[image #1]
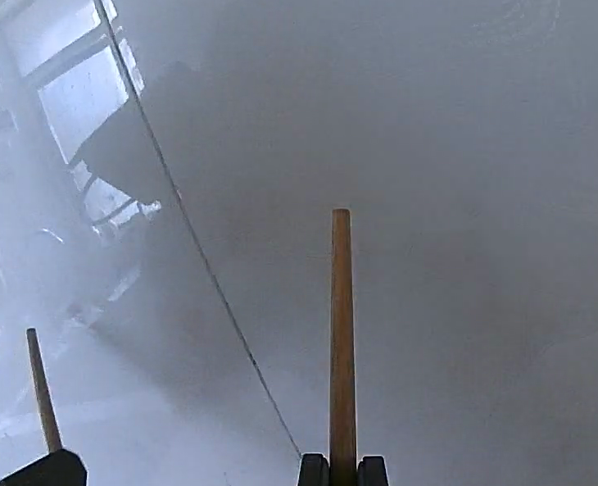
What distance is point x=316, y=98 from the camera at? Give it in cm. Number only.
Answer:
18.3
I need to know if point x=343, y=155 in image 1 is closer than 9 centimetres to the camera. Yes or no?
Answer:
no
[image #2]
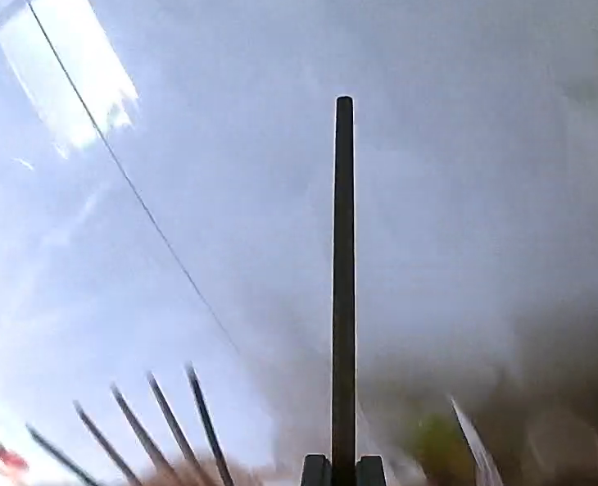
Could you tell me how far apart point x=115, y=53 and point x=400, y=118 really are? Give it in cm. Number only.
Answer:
20.4
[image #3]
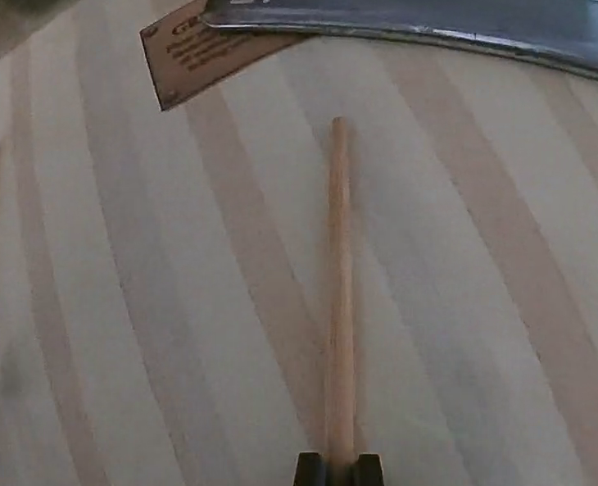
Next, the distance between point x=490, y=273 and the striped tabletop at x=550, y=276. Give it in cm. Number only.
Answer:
1.9
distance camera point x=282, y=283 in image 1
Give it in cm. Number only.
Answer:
21.0
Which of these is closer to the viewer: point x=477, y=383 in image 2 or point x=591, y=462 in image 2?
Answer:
point x=591, y=462 in image 2
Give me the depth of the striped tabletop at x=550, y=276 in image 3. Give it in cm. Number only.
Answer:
14.0
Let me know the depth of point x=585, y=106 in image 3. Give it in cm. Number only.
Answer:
15.4
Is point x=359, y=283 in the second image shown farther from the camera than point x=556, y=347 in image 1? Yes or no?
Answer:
yes
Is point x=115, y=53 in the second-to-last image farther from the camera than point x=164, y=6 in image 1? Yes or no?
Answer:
yes
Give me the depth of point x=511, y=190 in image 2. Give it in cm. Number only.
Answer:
32.5
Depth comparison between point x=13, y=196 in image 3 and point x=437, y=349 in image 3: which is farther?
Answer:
point x=13, y=196 in image 3
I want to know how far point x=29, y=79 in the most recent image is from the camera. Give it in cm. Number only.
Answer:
23.1
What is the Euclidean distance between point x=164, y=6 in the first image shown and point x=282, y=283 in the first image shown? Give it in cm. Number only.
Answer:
12.6
